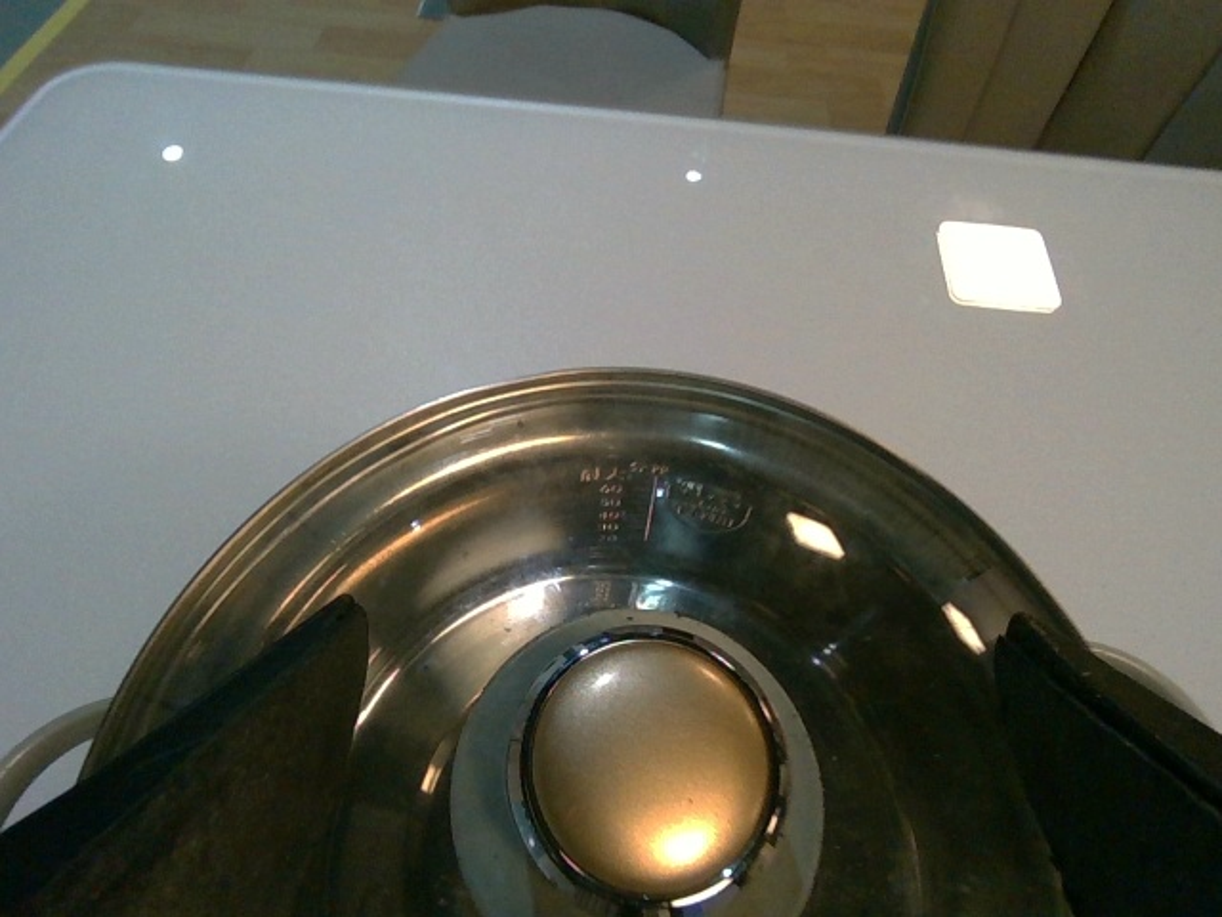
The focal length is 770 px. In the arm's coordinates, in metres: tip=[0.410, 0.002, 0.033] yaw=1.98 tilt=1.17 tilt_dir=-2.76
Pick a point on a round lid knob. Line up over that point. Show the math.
Round lid knob: pixel (650, 765)
Spot straight below the gripper: (661, 675)
Offset right in the image: about -0.002 m
Offset up in the image: about -0.012 m
Image right, in the arm's axes = (cos(yaw), sin(yaw)) = (cos(1.98), sin(1.98)) = (-0.398, 0.917)
Image up, in the arm's axes = (-sin(yaw), cos(yaw)) = (-0.917, -0.398)
Move = offset right * image right + offset up * image up = -0.002 * (-0.398, 0.917) + (-0.012) * (-0.917, -0.398) = (0.012, 0.003) m
Target = tip + move = (0.410, 0.002) + (0.012, 0.003) = (0.422, 0.005) m
Distance to move = sqrt(0.012^2 + 0.003^2) = 0.012 m
Lined up already (within 0.02 m)? 0.012 < 0.02, so yes
